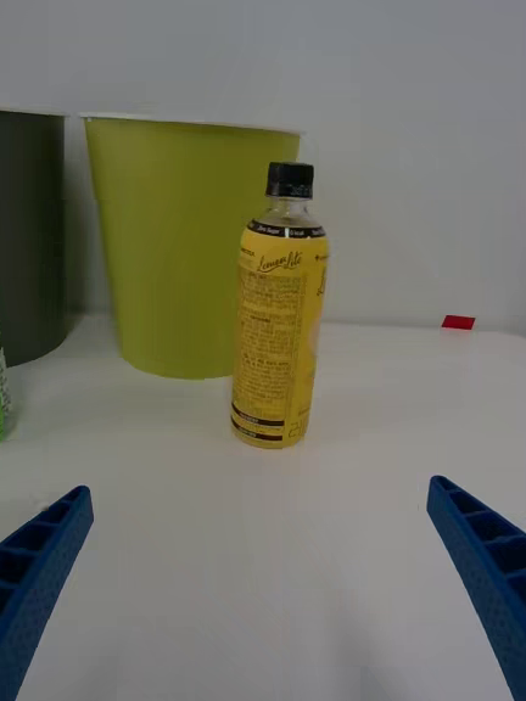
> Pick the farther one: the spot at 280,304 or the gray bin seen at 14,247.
The gray bin seen at 14,247
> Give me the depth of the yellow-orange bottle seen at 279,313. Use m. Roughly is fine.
About 0.32 meters
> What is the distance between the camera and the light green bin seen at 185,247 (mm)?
About 405 millimeters
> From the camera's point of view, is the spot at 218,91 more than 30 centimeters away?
Yes
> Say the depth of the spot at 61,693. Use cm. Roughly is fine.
About 20 centimeters
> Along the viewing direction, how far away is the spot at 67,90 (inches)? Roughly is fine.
About 20 inches
